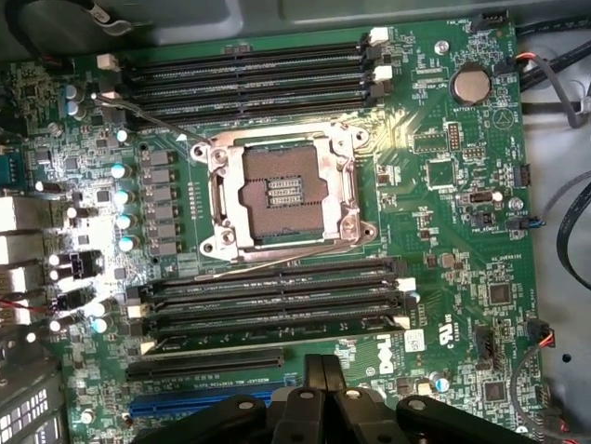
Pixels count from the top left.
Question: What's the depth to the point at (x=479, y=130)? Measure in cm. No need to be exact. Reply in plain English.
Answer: The point at (x=479, y=130) sits about 21 cm away.

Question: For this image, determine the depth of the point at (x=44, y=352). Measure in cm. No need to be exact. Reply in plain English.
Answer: It's roughly 21 cm from the lens.

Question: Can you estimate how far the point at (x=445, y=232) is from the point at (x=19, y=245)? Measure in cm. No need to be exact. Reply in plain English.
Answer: Around 24 cm.

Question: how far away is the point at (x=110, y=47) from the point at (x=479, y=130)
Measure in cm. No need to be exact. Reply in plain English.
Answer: Estimated: 22 cm.

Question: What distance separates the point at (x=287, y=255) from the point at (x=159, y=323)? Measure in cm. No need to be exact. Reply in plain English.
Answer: Somewhere around 8 cm.

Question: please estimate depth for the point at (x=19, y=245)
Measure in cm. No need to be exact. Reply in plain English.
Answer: 19 cm.

